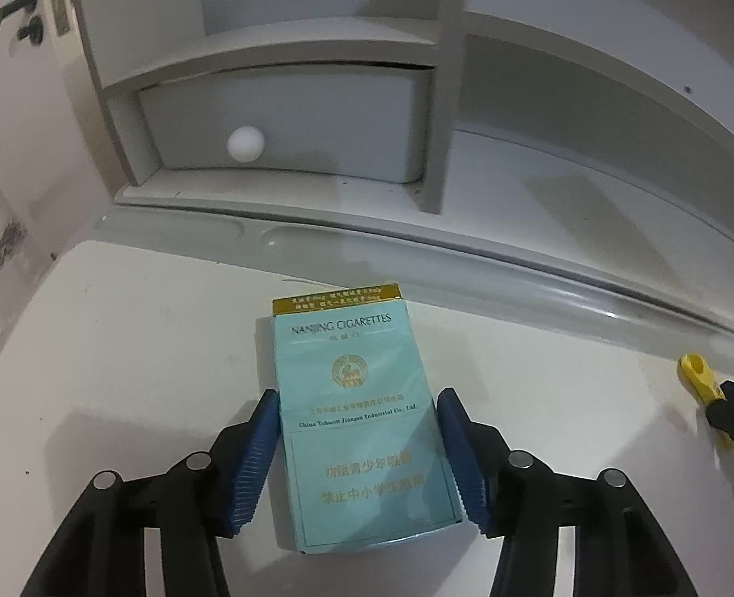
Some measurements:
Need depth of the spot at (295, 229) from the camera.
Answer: 19.3cm
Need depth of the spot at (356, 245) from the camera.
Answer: 18.5cm
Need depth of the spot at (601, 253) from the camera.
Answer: 18.6cm
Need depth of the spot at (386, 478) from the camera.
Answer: 9.8cm
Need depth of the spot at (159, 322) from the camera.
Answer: 15.2cm
